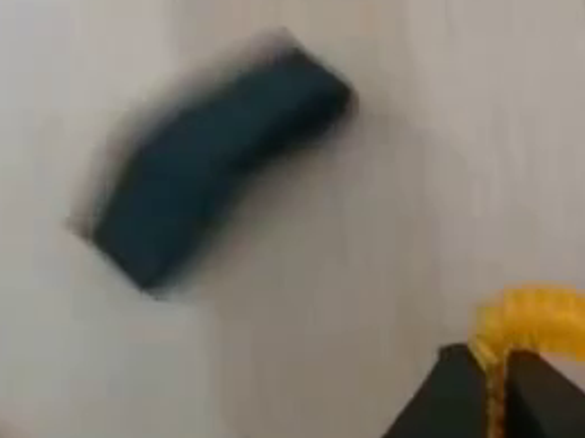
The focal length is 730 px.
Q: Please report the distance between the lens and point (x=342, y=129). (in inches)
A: 5.8 inches
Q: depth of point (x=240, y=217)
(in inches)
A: 6.0 inches
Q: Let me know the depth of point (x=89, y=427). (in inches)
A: 6.1 inches
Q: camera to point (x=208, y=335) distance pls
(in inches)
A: 6.0 inches
